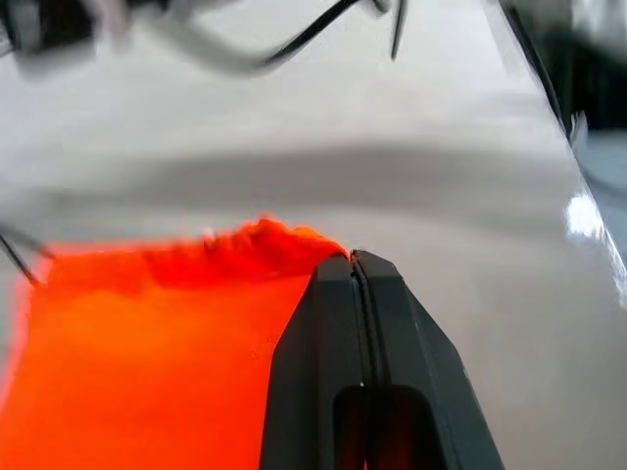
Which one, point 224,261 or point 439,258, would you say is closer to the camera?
point 224,261

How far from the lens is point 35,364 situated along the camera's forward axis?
13.8cm

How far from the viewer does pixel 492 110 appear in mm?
269

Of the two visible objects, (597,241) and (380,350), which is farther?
(597,241)

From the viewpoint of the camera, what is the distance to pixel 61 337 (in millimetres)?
143

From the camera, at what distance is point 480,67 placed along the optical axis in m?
0.32

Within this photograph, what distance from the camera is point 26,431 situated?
0.409ft

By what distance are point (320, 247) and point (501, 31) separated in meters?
0.36

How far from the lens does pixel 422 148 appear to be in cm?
24.2

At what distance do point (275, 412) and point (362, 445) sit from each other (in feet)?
0.05

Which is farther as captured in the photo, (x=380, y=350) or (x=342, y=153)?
(x=342, y=153)

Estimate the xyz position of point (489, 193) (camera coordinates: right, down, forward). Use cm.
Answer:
(9.5, -2.3, 21.0)

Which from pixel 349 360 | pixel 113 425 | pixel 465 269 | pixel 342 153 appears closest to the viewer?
pixel 349 360

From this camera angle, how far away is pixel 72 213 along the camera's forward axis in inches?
8.63

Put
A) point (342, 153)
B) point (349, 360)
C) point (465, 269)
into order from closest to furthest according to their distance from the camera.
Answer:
point (349, 360), point (465, 269), point (342, 153)

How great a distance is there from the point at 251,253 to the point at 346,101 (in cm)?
19.9

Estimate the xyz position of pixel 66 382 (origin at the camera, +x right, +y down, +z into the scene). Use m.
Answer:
(-0.087, 0.052, 0.134)

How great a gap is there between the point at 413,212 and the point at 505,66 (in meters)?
0.20

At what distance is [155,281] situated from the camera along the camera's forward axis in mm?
142

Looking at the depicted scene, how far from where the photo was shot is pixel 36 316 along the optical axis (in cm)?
14.9

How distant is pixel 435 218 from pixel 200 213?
0.12m

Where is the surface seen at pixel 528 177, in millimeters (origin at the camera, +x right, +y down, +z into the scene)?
(120, -33, 218)
